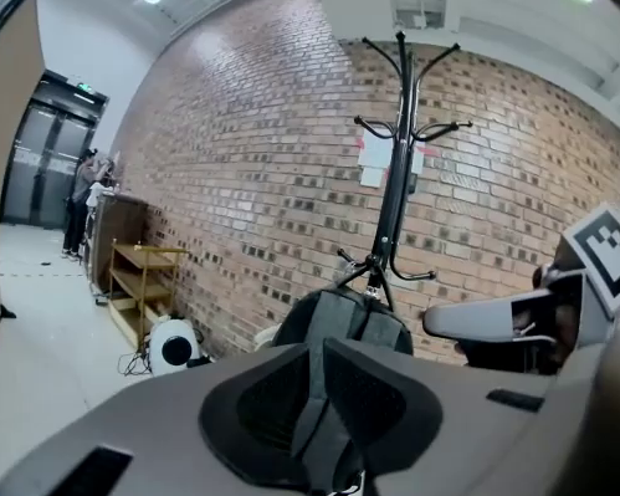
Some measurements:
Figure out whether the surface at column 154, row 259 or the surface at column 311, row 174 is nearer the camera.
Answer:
It looks like the surface at column 311, row 174 is nearer.
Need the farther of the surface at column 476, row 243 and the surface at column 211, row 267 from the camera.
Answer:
The surface at column 211, row 267 sits farther back.
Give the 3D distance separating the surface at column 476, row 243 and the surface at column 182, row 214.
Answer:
Looks like 181.4 centimetres.
